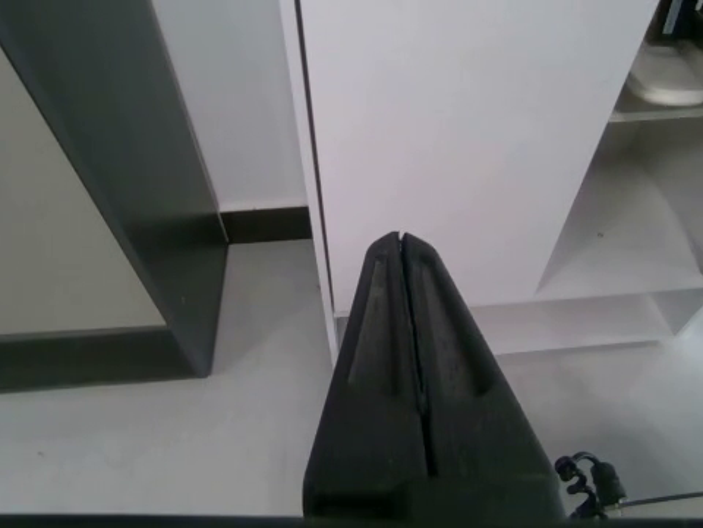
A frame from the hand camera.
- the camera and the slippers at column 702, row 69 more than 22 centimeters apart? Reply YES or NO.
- YES
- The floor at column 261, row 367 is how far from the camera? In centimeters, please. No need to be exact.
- 63 centimeters
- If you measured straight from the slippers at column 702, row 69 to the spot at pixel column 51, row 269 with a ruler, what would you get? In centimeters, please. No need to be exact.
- 61 centimeters
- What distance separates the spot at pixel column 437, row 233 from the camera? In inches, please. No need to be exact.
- 18 inches
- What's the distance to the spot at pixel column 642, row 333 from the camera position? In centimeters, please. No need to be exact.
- 63 centimeters
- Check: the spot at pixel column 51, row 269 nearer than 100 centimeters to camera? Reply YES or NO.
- YES
